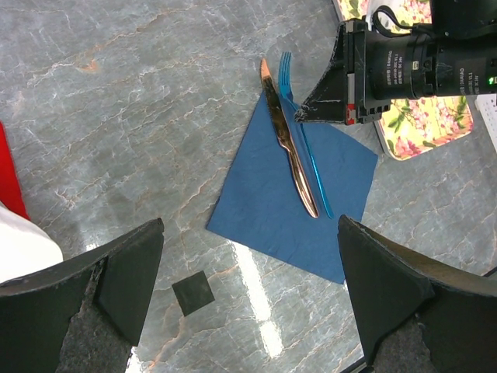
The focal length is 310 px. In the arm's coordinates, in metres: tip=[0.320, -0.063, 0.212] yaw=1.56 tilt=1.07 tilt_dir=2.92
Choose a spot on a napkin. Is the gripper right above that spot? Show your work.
Napkin: at (259, 213)
Where the gripper would land: (187, 231)
Error right in the picture: about 0.087 m
Error up in the picture: about 0.022 m
Picture right, in the arm's axes = (cos(yaw), sin(yaw)) = (cos(1.56), sin(1.56)) = (0.011, 1.000)
Picture up, in the arm's axes = (-sin(yaw), cos(yaw)) = (-1.000, 0.011)
Move = error right * picture right + error up * picture up = 0.087 * (0.011, 1.000) + 0.022 * (-1.000, 0.011) = (-0.021, 0.087) m
Goal = tip + move = (0.320, -0.063) + (-0.021, 0.087) = (0.299, 0.024) m
Distance to move = sqrt((-0.021)^2 + 0.087^2) = 0.089 m
Lined up (within 0.02 m)? 0.089 >= 0.02, so no
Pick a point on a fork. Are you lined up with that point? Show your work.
Fork: at (283, 74)
Where the gripper would land: (187, 231)
Error right in the picture: about 0.122 m
Error up in the picture: about 0.208 m
Picture right, in the arm's axes = (cos(yaw), sin(yaw)) = (cos(1.56), sin(1.56)) = (0.011, 1.000)
Picture up, in the arm's axes = (-sin(yaw), cos(yaw)) = (-1.000, 0.011)
Move = error right * picture right + error up * picture up = 0.122 * (0.011, 1.000) + 0.208 * (-1.000, 0.011) = (-0.207, 0.124) m
Goal = tip + move = (0.320, -0.063) + (-0.207, 0.124) = (0.113, 0.061) m
Distance to move = sqrt((-0.207)^2 + 0.124^2) = 0.241 m
Lined up (within 0.02 m)? 0.241 >= 0.02, so no
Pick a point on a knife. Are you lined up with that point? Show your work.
Knife: at (282, 128)
Where the gripper would land: (187, 231)
Error right in the picture: about 0.117 m
Error up in the picture: about 0.130 m
Picture right, in the arm's axes = (cos(yaw), sin(yaw)) = (cos(1.56), sin(1.56)) = (0.011, 1.000)
Picture up, in the arm's axes = (-sin(yaw), cos(yaw)) = (-1.000, 0.011)
Move = error right * picture right + error up * picture up = 0.117 * (0.011, 1.000) + 0.130 * (-1.000, 0.011) = (-0.129, 0.118) m
Goal = tip + move = (0.320, -0.063) + (-0.129, 0.118) = (0.191, 0.055) m
Distance to move = sqrt((-0.129)^2 + 0.118^2) = 0.175 m
Lined up (within 0.02 m)? 0.175 >= 0.02, so no
